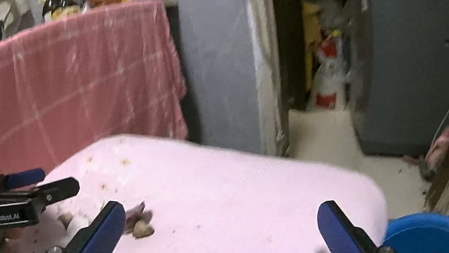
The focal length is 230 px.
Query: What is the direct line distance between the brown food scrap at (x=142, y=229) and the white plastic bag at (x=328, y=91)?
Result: 1.437m.
